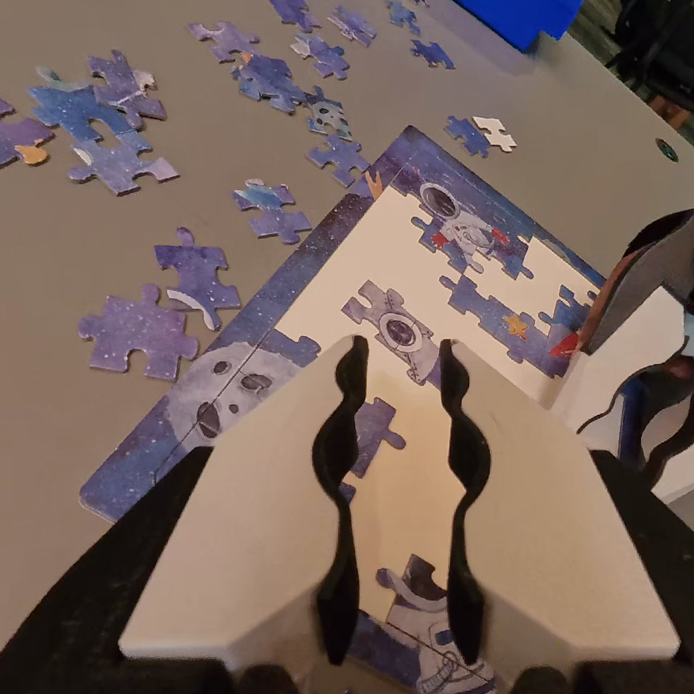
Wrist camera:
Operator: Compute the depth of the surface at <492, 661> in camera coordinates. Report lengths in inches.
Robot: Roughly 2.7 inches.
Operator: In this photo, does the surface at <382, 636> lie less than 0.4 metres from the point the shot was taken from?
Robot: Yes
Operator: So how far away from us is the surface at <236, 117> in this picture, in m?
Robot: Roughly 0.294 metres.
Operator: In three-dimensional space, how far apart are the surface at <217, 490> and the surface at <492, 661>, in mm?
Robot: About 49 millimetres, straight-line.
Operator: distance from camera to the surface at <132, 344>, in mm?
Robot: Looks like 202 millimetres.
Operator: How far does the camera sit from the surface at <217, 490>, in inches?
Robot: The depth is 3.4 inches.
